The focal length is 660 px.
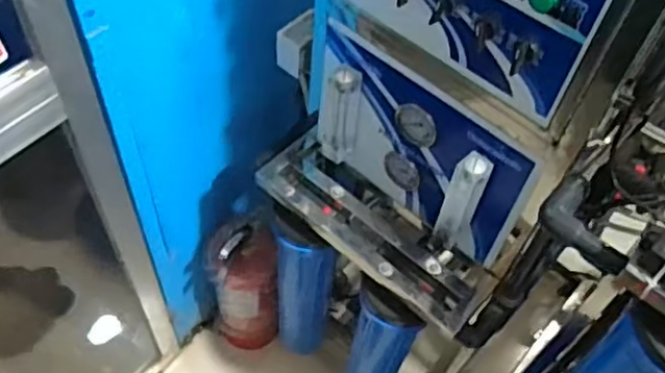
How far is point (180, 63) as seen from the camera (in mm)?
976

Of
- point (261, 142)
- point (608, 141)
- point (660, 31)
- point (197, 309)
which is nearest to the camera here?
point (660, 31)

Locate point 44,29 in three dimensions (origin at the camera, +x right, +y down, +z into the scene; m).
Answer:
(-0.318, -0.173, 0.730)

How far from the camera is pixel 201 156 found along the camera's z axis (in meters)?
1.168

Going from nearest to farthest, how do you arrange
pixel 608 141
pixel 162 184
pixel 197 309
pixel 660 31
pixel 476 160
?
pixel 660 31 < pixel 608 141 < pixel 476 160 < pixel 162 184 < pixel 197 309

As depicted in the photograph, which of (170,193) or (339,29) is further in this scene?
(170,193)

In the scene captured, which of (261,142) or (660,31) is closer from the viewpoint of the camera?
(660,31)

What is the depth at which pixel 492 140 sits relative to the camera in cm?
81.5

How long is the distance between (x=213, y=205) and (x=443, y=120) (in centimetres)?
61.0

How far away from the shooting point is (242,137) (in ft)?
4.138

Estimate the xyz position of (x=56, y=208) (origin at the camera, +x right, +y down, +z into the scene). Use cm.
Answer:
(-74.4, 6.0, 178.3)

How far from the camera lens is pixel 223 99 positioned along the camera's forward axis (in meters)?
1.128

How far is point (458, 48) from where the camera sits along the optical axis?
751 millimetres

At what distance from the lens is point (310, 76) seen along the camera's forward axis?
3.275 ft

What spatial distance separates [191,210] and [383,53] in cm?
55.9

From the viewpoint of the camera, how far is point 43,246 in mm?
1791

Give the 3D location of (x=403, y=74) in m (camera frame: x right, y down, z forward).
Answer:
(0.092, -0.144, 0.851)

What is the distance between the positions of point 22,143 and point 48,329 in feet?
3.003

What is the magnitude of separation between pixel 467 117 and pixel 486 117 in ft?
0.086

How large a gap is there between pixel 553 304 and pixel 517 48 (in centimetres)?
126.0

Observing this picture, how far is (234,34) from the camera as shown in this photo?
104.6cm

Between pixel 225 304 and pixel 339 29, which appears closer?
pixel 339 29

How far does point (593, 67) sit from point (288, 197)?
51.8 cm
